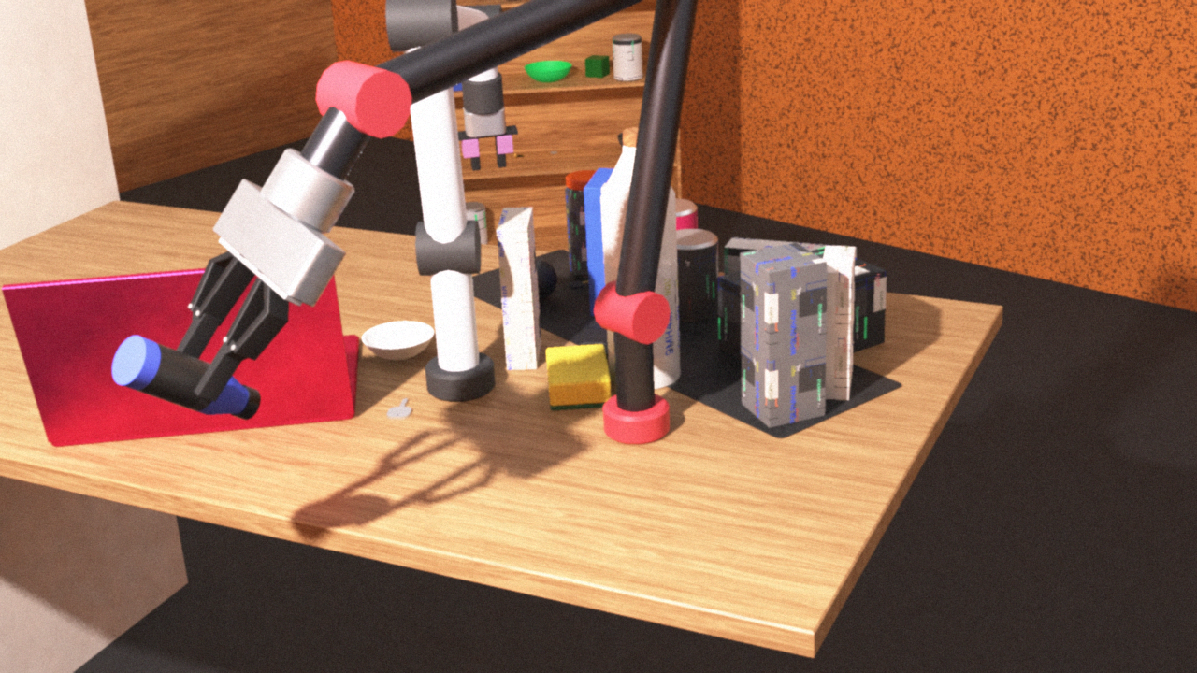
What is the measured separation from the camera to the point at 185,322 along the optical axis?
1689 mm

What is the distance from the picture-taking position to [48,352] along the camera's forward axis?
168.9 centimetres

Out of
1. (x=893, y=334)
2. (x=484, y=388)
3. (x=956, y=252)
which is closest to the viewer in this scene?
(x=484, y=388)

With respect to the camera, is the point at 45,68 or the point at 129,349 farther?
the point at 45,68

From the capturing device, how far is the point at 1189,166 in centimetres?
387.4

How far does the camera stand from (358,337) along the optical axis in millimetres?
2005

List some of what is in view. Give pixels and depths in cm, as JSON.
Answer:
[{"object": "bottle", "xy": [178, 379], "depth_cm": 129.7}, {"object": "key", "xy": [399, 411], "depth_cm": 180.6}]

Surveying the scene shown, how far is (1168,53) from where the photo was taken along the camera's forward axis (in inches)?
150.26

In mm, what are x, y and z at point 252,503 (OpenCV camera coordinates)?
(-370, 179, 1622)

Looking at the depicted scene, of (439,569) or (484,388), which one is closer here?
(439,569)

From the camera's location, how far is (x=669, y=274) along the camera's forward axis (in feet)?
5.882

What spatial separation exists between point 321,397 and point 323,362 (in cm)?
5.2

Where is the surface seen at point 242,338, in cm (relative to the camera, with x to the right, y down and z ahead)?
(-30.3, 0.2, 129.0)

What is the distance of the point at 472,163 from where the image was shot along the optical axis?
7.376 ft

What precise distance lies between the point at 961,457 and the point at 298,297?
2.309 metres

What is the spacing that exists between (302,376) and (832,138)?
3.084 m

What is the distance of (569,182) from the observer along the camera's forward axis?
84.57 inches

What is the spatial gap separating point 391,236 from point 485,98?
341 millimetres
